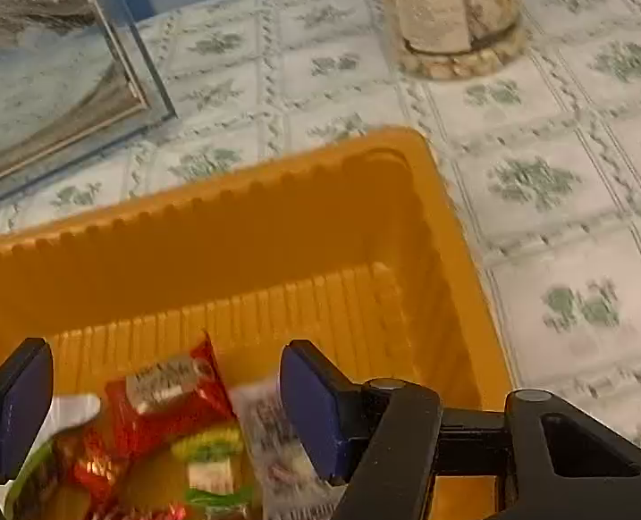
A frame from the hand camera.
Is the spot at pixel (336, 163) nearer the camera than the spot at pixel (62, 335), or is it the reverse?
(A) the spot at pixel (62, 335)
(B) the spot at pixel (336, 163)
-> (B) the spot at pixel (336, 163)
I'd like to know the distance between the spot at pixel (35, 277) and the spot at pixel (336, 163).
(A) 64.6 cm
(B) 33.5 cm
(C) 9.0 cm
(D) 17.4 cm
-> (D) 17.4 cm
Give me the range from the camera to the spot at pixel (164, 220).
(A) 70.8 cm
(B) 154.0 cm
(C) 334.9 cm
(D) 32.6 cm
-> (D) 32.6 cm
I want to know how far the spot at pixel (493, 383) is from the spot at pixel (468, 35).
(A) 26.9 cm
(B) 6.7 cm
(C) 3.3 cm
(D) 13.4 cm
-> (A) 26.9 cm
